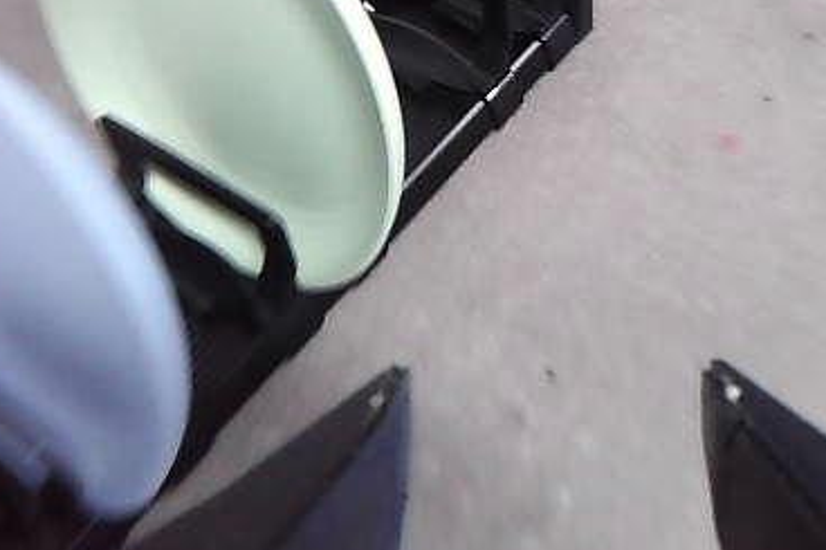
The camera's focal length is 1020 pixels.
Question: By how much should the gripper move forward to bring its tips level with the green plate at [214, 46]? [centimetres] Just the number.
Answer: 32.3

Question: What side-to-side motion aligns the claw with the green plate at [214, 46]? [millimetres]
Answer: left by 149

